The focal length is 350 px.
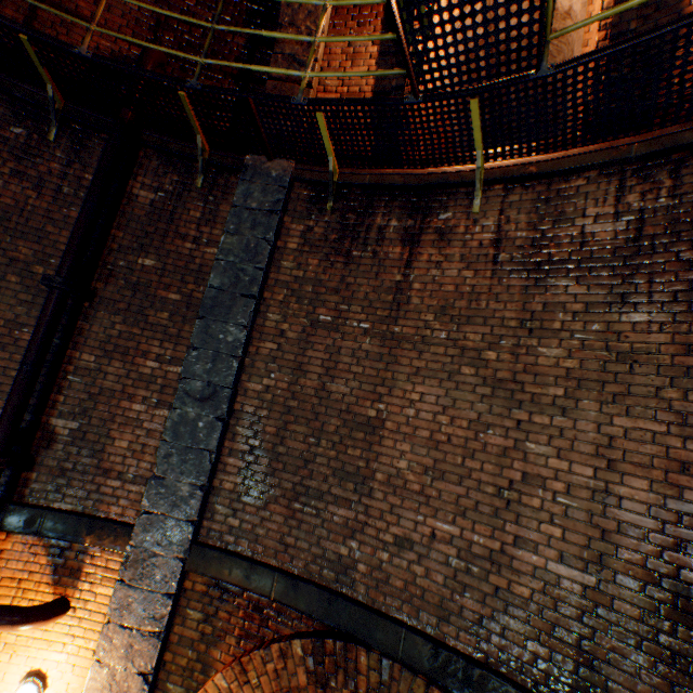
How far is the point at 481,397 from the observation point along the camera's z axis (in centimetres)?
351

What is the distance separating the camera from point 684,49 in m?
2.54

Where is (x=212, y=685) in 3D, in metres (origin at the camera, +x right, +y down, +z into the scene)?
(-1.37, 3.48, 3.55)

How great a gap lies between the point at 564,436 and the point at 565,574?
3.59ft

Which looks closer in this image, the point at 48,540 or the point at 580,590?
the point at 580,590

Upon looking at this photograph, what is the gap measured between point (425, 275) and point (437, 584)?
319cm

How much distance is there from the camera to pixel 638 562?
102 inches

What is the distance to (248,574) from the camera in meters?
3.76

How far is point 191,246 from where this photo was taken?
4.68m

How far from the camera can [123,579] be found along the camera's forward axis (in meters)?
3.83

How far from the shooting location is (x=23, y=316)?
13.8 ft

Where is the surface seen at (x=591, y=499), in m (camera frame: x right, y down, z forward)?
(2.02, 1.26, 2.86)

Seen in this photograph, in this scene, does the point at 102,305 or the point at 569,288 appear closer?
the point at 569,288

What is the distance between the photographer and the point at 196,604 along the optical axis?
388 centimetres

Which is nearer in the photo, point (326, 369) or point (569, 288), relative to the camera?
point (569, 288)

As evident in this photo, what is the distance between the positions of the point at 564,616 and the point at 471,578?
72 cm

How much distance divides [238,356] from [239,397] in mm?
515

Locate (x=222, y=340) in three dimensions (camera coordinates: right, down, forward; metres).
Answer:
(-1.52, -0.07, 4.25)

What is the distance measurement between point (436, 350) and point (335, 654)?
10.4 feet

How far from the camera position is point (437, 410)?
3.67 meters

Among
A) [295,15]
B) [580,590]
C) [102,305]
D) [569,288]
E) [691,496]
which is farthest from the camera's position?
[295,15]

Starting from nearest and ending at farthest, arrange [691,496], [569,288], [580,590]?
[691,496] < [580,590] < [569,288]

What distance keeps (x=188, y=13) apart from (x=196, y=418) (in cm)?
567
